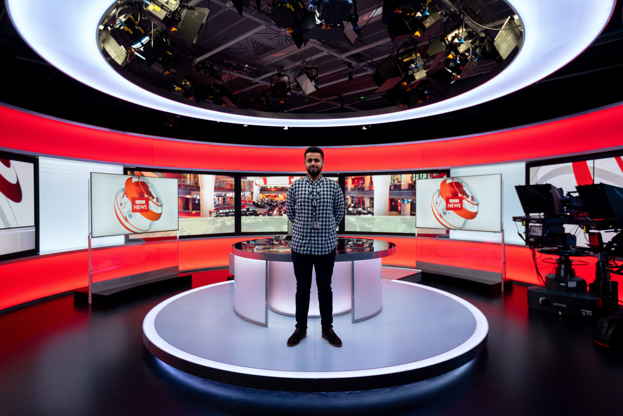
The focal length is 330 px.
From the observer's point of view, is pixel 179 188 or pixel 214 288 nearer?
pixel 214 288

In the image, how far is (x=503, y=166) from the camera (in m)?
6.06

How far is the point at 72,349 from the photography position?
10.3 ft

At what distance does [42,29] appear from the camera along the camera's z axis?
2836 mm

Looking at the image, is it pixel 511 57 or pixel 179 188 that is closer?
pixel 511 57

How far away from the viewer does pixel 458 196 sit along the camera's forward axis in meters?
5.87

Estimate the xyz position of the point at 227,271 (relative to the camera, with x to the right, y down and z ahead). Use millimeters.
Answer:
(-1738, 1319, 6887)

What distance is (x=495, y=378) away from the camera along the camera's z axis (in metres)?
2.56

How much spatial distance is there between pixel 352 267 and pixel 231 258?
9.29 ft

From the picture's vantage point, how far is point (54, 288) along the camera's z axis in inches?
193

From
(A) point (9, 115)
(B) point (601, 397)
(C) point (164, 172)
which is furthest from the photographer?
(C) point (164, 172)

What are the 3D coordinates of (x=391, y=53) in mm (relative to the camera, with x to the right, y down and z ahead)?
(1155, -2232, 4793)

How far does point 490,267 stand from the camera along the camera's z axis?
5.45m

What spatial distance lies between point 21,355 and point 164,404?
181 centimetres

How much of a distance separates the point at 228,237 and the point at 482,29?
5851mm

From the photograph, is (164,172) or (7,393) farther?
(164,172)

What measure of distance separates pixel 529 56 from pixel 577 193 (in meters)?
2.27

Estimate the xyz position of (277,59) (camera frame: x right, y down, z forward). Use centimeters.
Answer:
(-59, -257, 573)

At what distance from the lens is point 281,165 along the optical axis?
24.4 feet

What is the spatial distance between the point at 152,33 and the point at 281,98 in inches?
98.8

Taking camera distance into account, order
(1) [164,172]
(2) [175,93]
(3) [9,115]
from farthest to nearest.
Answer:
(1) [164,172] → (2) [175,93] → (3) [9,115]

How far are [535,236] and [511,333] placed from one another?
4.78 ft

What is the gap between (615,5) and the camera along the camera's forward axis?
102 inches
